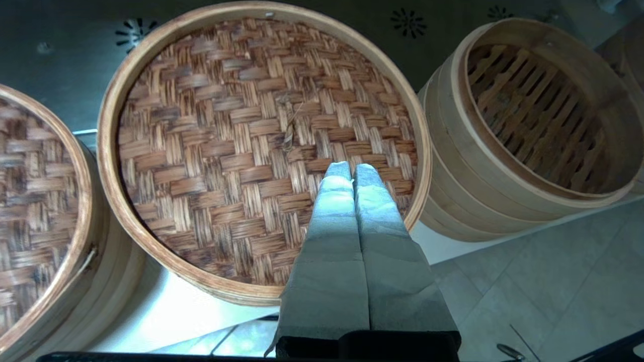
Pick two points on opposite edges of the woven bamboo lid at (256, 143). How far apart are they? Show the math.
Real span ≈ 26.4 cm
Endpoints: (120, 220), (394, 66)
Apparent span = sqrt((394 - 120)^2 + (220 - 66)^2) = 314 px
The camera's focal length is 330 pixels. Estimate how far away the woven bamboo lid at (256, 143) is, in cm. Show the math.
Distance from the camera = focal length * real span / apparent span = 330 * 26.4 / 314 = 27.7 cm
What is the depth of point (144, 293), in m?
0.361
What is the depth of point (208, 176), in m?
0.243
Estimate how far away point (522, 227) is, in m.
0.430
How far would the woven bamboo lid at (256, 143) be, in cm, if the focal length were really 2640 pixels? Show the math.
Distance from the camera = focal length * real span / apparent span = 2640 * 26.4 / 314 = 222.0 cm
